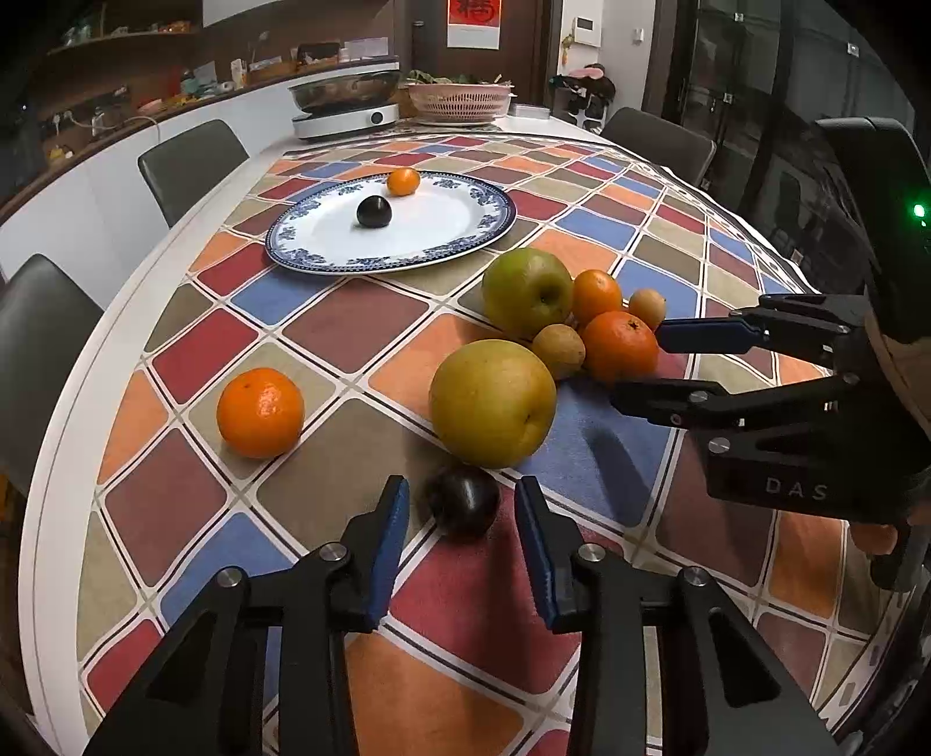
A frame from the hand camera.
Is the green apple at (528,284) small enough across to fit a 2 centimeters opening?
no

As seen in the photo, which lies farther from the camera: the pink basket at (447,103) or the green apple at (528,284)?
the pink basket

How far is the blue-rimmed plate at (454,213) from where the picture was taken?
28.9 centimeters

